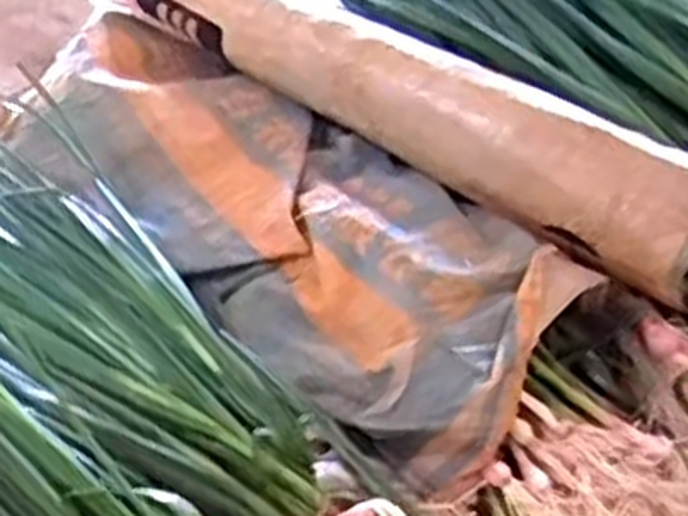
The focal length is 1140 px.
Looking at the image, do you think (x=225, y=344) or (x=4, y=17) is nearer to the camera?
(x=225, y=344)

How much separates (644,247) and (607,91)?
0.139m

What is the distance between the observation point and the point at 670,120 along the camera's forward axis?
2.386ft

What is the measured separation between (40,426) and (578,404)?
0.937ft

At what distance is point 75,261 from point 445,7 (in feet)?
0.969

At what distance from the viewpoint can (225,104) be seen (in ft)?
2.470

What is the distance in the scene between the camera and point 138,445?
582mm

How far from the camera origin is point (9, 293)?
637mm

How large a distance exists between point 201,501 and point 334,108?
290 mm

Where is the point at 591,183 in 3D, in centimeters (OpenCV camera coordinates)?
(14.3, -4.3, 65.3)

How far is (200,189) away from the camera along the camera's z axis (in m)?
0.705

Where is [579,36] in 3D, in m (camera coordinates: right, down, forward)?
(0.156, -0.146, 0.750)

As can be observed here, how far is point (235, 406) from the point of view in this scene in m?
0.595

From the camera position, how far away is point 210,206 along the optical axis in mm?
694

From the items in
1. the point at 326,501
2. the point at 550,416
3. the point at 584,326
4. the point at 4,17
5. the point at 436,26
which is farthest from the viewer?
the point at 4,17

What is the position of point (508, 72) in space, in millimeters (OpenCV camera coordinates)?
(106, -119, 731)

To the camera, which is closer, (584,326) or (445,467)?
(445,467)

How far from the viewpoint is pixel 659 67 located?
73.7cm

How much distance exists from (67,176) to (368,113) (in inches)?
7.40

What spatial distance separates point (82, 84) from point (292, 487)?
13.13 inches

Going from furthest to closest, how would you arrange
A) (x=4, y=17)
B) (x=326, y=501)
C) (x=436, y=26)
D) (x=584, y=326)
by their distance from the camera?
(x=4, y=17) → (x=436, y=26) → (x=584, y=326) → (x=326, y=501)

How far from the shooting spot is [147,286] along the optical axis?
0.639 meters

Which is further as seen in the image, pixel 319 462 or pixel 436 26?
pixel 436 26
